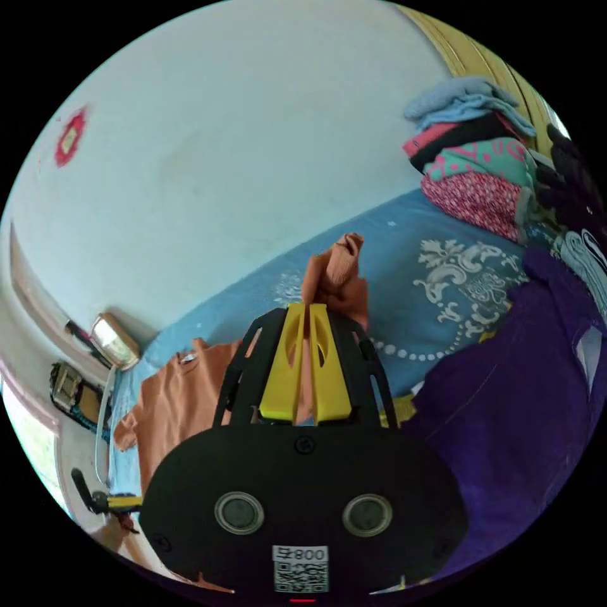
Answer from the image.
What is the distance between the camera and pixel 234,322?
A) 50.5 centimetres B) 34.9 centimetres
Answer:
A
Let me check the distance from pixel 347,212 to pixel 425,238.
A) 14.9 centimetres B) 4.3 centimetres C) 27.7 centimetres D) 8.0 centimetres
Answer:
C
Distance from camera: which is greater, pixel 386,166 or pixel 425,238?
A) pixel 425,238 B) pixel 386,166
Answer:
B
